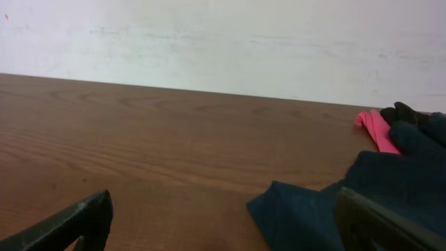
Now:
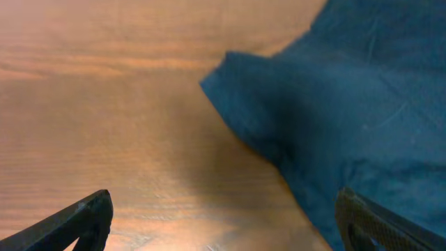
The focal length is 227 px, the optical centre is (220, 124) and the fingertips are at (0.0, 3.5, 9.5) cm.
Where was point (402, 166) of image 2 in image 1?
out of view
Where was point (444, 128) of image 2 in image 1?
out of view
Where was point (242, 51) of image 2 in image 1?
[287, 183]
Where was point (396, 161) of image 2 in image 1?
out of view
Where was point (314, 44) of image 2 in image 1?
[350, 188]
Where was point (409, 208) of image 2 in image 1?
out of view
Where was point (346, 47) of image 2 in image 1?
[381, 194]
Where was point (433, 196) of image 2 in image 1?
out of view
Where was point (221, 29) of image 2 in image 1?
[269, 167]
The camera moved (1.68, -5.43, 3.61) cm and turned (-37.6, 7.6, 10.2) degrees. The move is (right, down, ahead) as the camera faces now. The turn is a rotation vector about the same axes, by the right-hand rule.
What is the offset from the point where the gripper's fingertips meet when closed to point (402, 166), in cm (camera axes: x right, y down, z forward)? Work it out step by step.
Same point in image 1: out of view, so can't triangulate
Depth ~ 21.2 cm
Right of the camera ~ 17.2 cm
Down from the camera ~ 4.0 cm
Offset = (right, down, depth) - fingertips = (17.2, 4.0, 21.2) - (0.0, 3.5, 9.5) = (17.2, 0.5, 11.7) cm
If I closed now, would that point be between the fingertips? no
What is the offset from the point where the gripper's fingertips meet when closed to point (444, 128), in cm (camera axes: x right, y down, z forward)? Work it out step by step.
Same point in image 1: out of view, so can't triangulate
Depth ~ 21.3 cm
Right of the camera ~ 21.3 cm
Down from the camera ~ 0.4 cm
Offset = (right, down, depth) - fingertips = (21.3, 0.4, 21.3) - (0.0, 3.5, 9.5) = (21.3, -3.1, 11.8) cm
If I closed now, would that point be between the fingertips? no
